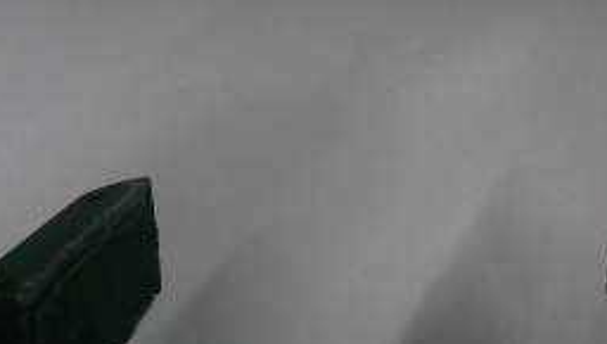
The scene depth at the point at (x=378, y=91) is 6.0 inches.
Of the pair the point at (x=88, y=43) and the point at (x=475, y=245), the one farther out is the point at (x=88, y=43).
Looking through the camera, the point at (x=352, y=186) is about 5.3 inches away.
Of the point at (x=506, y=283) and the point at (x=112, y=283), the more distant from the viewpoint is the point at (x=506, y=283).
